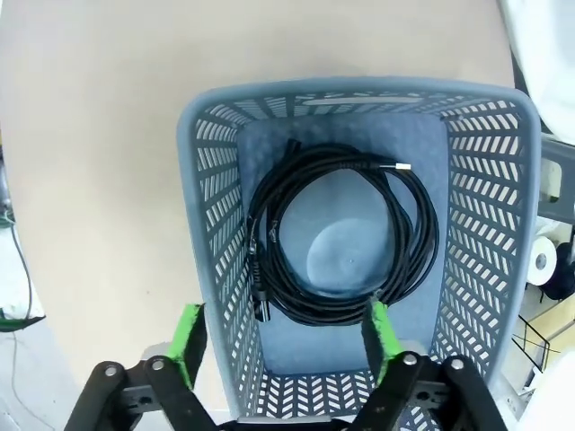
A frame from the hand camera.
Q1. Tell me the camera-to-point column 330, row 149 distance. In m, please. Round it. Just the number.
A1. 0.27

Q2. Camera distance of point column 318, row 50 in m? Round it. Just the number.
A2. 0.26

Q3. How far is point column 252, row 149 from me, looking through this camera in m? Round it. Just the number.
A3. 0.28

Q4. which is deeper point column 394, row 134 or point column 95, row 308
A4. point column 95, row 308

